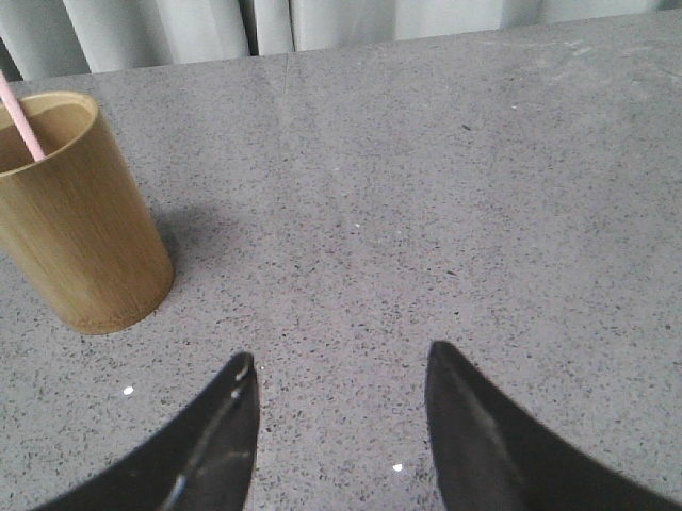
How far away does the point at x=66, y=198 sit from the point where this was shot? -> Approx. 0.267 meters
If I drew a straight line from the point at x=470, y=62 to the point at x=460, y=162, how long would it be? -> Approx. 0.172 meters
Camera distance of the point at x=64, y=379? -> Approx. 0.316 meters
